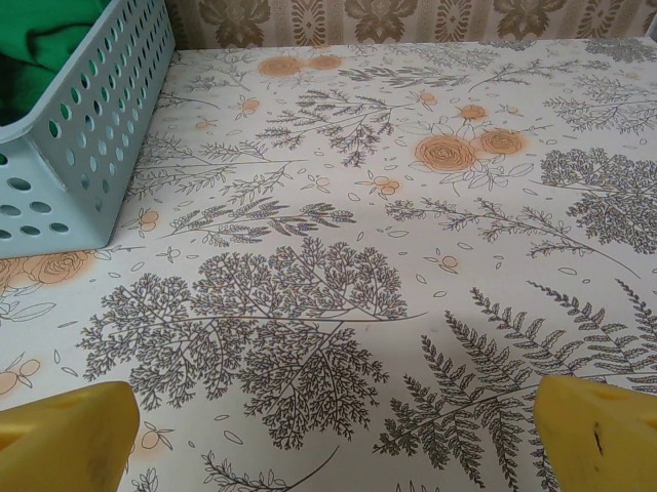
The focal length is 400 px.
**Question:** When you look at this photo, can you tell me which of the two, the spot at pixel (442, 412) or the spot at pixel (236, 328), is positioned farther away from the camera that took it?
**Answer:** The spot at pixel (236, 328) is farther.

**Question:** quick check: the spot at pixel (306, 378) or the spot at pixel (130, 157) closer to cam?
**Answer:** It looks like the spot at pixel (306, 378) is nearer.

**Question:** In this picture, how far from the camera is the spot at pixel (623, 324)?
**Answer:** Roughly 18.1 centimetres from the viewpoint.

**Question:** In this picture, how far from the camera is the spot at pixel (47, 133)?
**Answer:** Its depth is about 17.2 centimetres.

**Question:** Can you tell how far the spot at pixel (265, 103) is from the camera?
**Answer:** I'd estimate 31.9 centimetres.

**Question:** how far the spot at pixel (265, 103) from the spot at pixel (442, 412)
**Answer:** Around 25.9 centimetres.

